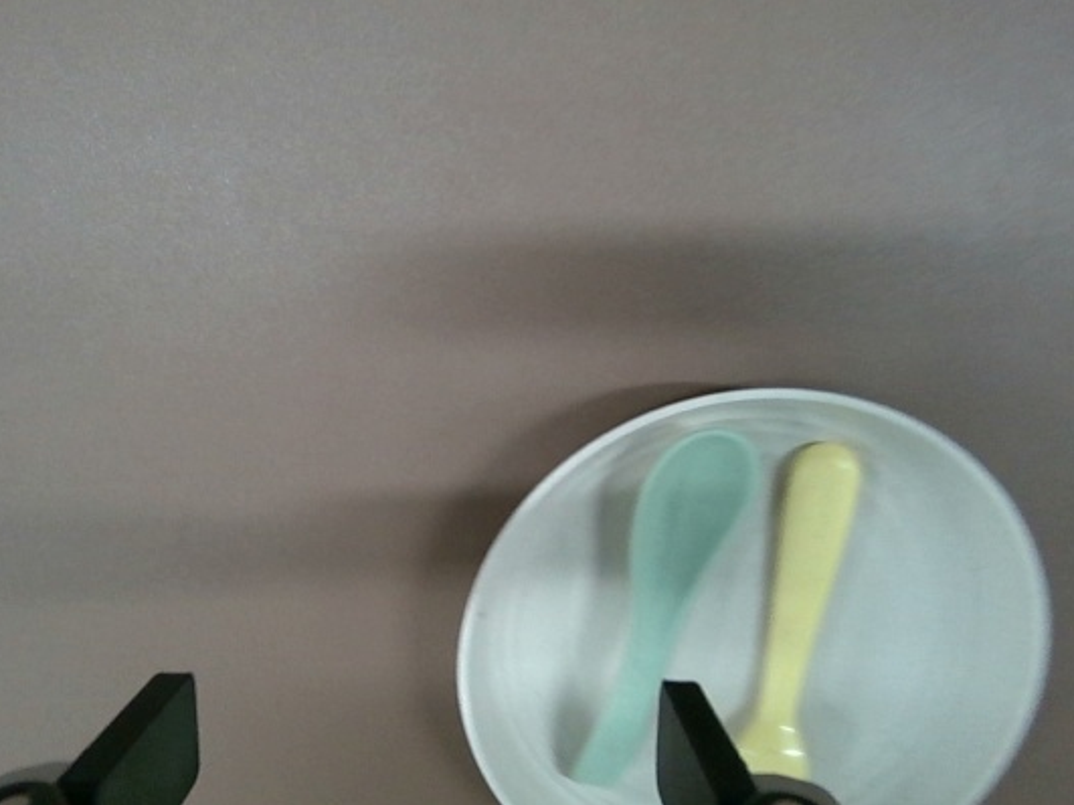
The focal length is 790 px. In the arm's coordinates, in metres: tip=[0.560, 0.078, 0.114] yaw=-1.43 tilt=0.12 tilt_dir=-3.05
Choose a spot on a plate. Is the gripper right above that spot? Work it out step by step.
Plate: at (955, 601)
Going straight down, the gripper lands at: (450, 530)
Gap right in the picture ≈ 0.184 m
Gap up in the picture ≈ -0.030 m
Picture right, in the arm's axes = (cos(yaw), sin(yaw)) = (cos(-1.43), sin(-1.43)) = (0.140, -0.990)
Picture up, in the arm's axes = (-sin(yaw), cos(yaw)) = (0.990, 0.140)
Move = gap right × picture right + gap up × picture up = 0.184 × (0.140, -0.990) + (-0.030) × (0.990, 0.140) = (-0.004, -0.186) m
Target = tip + move = (0.560, 0.078) + (-0.004, -0.186) = (0.556, -0.108) m
Length of the move = √((-0.004)² + (-0.186)²) = 0.186 m
Lined up (within 0.02 m)? 0.186 ≥ 0.02, so no
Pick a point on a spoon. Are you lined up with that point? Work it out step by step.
Spoon: at (672, 589)
Going straight down, the gripper lands at: (450, 530)
Gap right in the picture ≈ 0.076 m
Gap up in the picture ≈ -0.018 m
Picture right, in the arm's axes = (cos(yaw), sin(yaw)) = (cos(-1.43), sin(-1.43)) = (0.140, -0.990)
Picture up, in the arm's axes = (-sin(yaw), cos(yaw)) = (0.990, 0.140)
Move = gap right × picture right + gap up × picture up = 0.076 × (0.140, -0.990) + (-0.018) × (0.990, 0.140) = (-0.007, -0.078) m
Target = tip + move = (0.560, 0.078) + (-0.007, -0.078) = (0.553, 0.000) m
Length of the move = √((-0.007)² + (-0.078)²) = 0.078 m
Lined up (within 0.02 m)? 0.078 ≥ 0.02, so no
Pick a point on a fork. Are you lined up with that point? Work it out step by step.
Fork: at (801, 581)
Going straight down, the gripper lands at: (450, 530)
Gap right in the picture ≈ 0.124 m
Gap up in the picture ≈ -0.019 m
Picture right, in the arm's axes = (cos(yaw), sin(yaw)) = (cos(-1.43), sin(-1.43)) = (0.140, -0.990)
Picture up, in the arm's axes = (-sin(yaw), cos(yaw)) = (0.990, 0.140)
Move = gap right × picture right + gap up × picture up = 0.124 × (0.140, -0.990) + (-0.019) × (0.990, 0.140) = (-0.001, -0.125) m
Target = tip + move = (0.560, 0.078) + (-0.001, -0.125) = (0.559, -0.047) m
Length of the move = √((-0.001)² + (-0.125)²) = 0.125 m
Lined up (within 0.02 m)? 0.125 ≥ 0.02, so no
